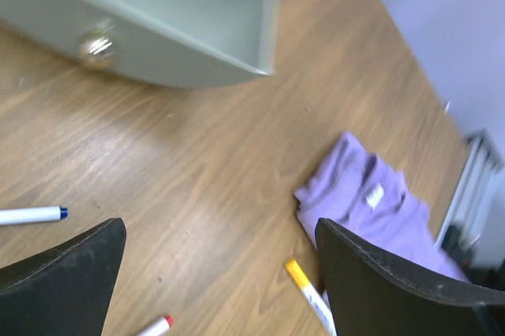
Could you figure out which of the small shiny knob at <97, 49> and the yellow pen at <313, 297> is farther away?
Looks like the yellow pen.
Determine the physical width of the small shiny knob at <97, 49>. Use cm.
roughly 2.3 centimeters
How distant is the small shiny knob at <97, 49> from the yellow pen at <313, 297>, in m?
My estimate is 0.297 meters.
